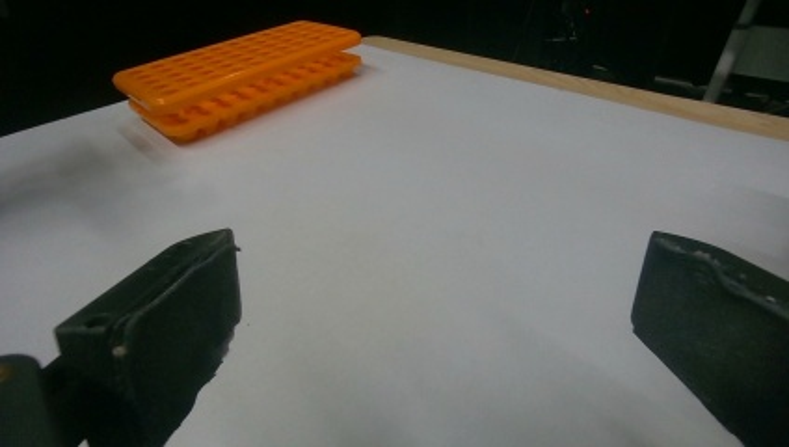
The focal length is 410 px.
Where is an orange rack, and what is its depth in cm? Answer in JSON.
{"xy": [203, 88], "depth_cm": 37.0}
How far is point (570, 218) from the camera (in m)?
0.259
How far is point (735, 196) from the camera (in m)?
0.262
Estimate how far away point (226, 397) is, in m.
0.182
